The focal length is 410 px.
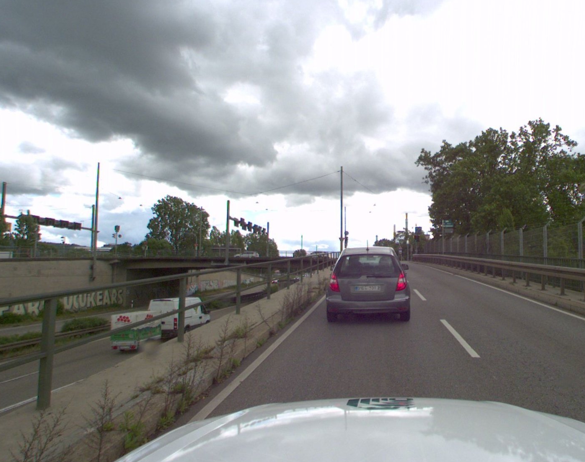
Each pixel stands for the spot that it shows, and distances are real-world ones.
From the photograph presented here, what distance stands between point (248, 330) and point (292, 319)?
2588mm

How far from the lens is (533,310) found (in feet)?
28.1

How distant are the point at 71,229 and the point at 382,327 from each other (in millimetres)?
82908

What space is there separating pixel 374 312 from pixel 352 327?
0.51m

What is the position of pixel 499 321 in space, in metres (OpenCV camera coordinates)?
(4.19, 1.80, 7.47)

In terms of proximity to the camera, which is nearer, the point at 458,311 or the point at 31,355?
the point at 458,311

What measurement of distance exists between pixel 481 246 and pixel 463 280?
18.0ft

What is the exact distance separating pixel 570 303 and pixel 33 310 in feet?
165

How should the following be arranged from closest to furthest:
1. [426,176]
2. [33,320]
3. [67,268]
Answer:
1. [426,176]
2. [33,320]
3. [67,268]

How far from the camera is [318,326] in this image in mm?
7860

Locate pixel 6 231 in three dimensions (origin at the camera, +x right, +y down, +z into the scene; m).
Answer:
(-38.90, 0.16, 67.19)

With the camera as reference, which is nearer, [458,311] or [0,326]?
[458,311]

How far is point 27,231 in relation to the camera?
61.8 metres

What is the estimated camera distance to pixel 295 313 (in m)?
9.31

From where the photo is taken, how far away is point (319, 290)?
13219 millimetres

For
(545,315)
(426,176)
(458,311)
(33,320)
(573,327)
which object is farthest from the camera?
(33,320)

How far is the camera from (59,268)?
50.9m

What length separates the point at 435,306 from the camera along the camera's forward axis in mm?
9663

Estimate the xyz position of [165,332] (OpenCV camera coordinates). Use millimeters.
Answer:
(-7184, 6058, 26342)

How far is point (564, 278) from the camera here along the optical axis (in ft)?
33.5

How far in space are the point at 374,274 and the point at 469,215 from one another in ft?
97.2

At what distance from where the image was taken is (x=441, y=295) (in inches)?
474
